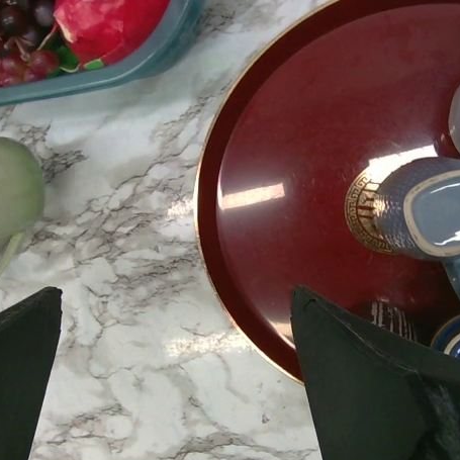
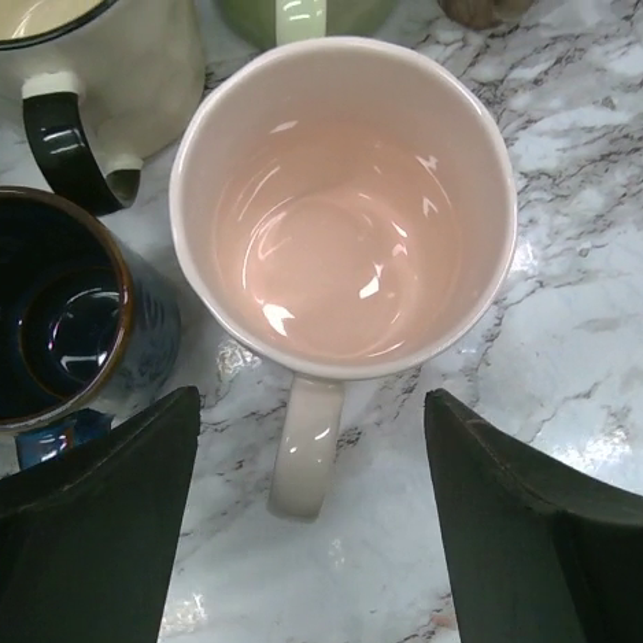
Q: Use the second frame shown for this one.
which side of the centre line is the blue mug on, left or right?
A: Left
